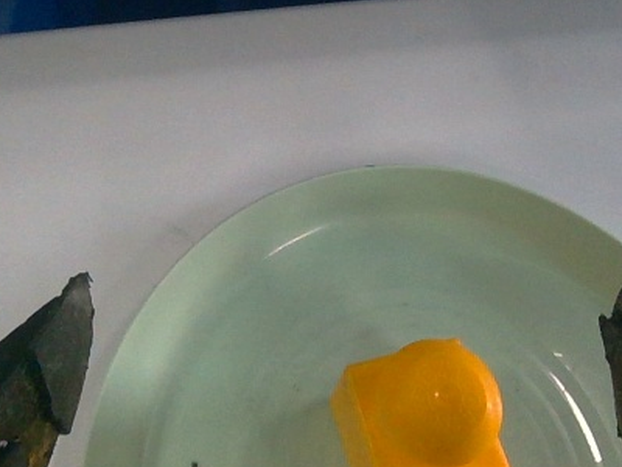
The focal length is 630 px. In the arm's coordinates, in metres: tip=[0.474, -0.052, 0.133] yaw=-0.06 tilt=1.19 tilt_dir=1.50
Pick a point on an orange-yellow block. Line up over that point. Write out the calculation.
Orange-yellow block: at (419, 410)
Where the gripper would land: (320, 464)
Gap right in the image: about 0.019 m
Gap up in the image: about -0.002 m
Image right, in the arm's axes = (cos(yaw), sin(yaw)) = (cos(-0.06), sin(-0.06)) = (0.998, -0.060)
Image up, in the arm's axes = (-sin(yaw), cos(yaw)) = (0.060, 0.998)
Move = gap right * image right + gap up * image up = 0.019 * (0.998, -0.060) + (-0.002) * (0.060, 0.998) = (0.019, -0.003) m
Target = tip + move = (0.474, -0.052) + (0.019, -0.003) = (0.493, -0.055) m
Length of the move = sqrt(0.019^2 + (-0.003)^2) = 0.019 m
Lined up before the move (within 0.02 m)? 0.019 < 0.02, so yes
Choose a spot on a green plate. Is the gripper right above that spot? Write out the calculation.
Green plate: at (353, 265)
Where the gripper would land: (320, 464)
Gap right in the image: about 0.014 m
Gap up in the image: about 0.060 m
Image right, in the arm's axes = (cos(yaw), sin(yaw)) = (cos(-0.06), sin(-0.06)) = (0.998, -0.060)
Image up, in the arm's axes = (-sin(yaw), cos(yaw)) = (0.060, 0.998)
Move = gap right * image right + gap up * image up = 0.014 * (0.998, -0.060) + 0.060 * (0.060, 0.998) = (0.018, 0.059) m
Target = tip + move = (0.474, -0.052) + (0.018, 0.059) = (0.492, 0.007) m
Length of the move = sqrt(0.018^2 + 0.059^2) = 0.062 m
Lined up (within 0.02 m)? 0.062 >= 0.02, so no
